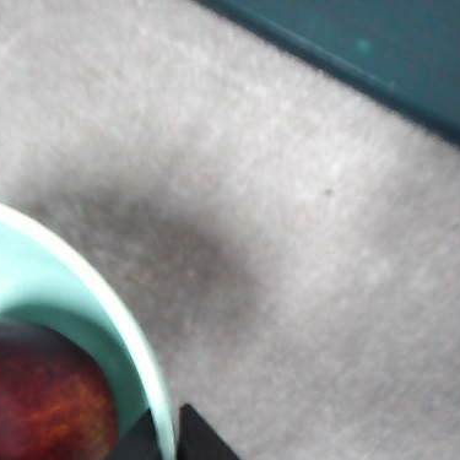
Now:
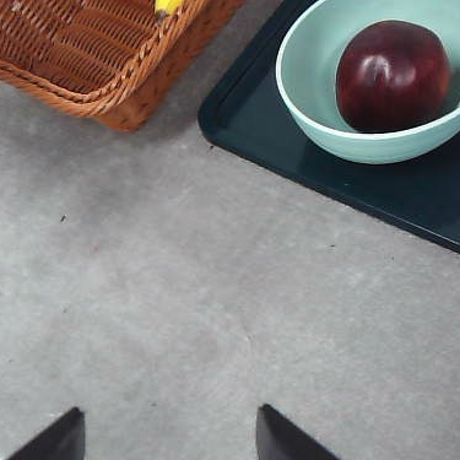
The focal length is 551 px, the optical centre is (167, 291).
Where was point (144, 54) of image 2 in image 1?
out of view
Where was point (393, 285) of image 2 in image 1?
[454, 290]
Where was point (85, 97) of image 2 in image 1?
out of view
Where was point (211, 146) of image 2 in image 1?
out of view
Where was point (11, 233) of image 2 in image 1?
out of view
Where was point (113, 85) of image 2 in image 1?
out of view
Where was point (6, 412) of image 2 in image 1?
out of view
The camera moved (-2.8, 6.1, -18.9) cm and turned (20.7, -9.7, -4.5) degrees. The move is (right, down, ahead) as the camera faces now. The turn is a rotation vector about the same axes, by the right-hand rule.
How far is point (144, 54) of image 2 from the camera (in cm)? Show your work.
In image 1: out of view, so can't triangulate
Depth by eye: about 36.8 cm
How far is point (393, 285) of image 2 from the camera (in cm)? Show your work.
In image 1: (454, 290)
Lens distortion: small
Without the rotation = (454, 290) rotated by (-20.7, 9.7, 4.5) degrees = (607, 544)
Disparity in y = 544 - 285 = 259 px
Pixels from centre = 544 - 291 = 253 px
Depth = (focal length * move down - pixels from centre * move ahead) / disparity = (551 * 6.1 - 253 * (-18.9)) / 259 = (3361.1 - (-4781.7)) / 259 = 8142.8 / 259 = 31.4 cm
